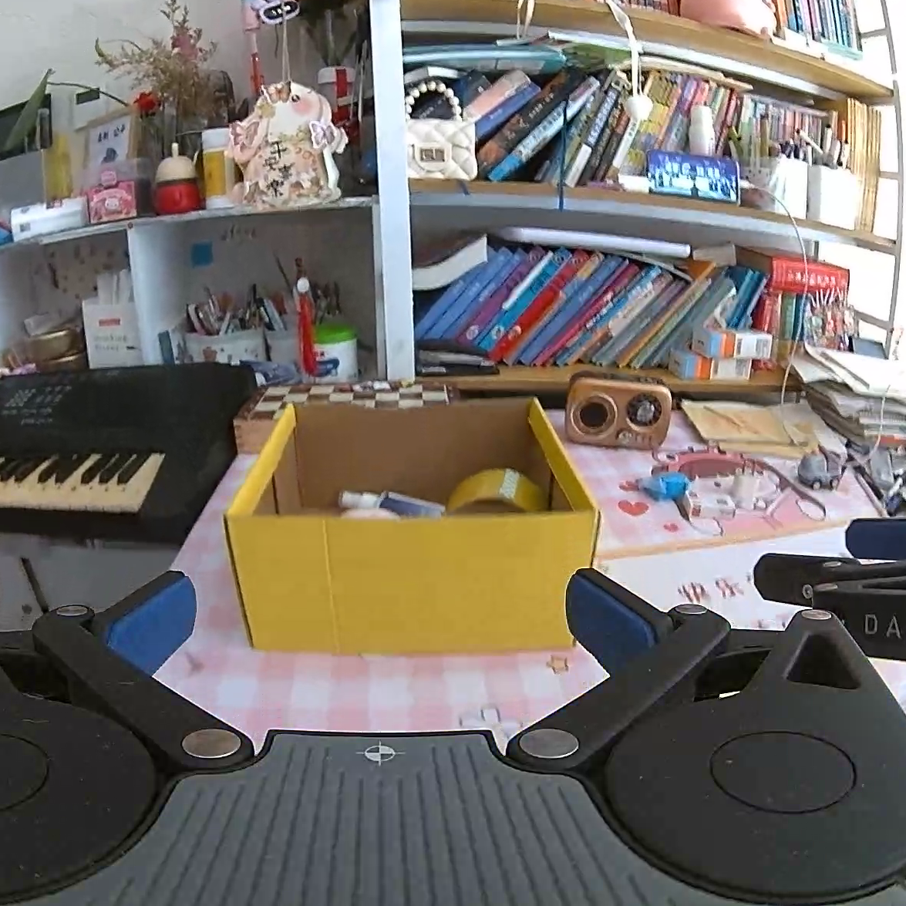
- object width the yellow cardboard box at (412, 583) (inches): 9.3
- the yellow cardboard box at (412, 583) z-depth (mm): 361
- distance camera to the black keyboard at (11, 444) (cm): 68.2
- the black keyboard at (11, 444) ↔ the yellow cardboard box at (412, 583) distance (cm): 63.1
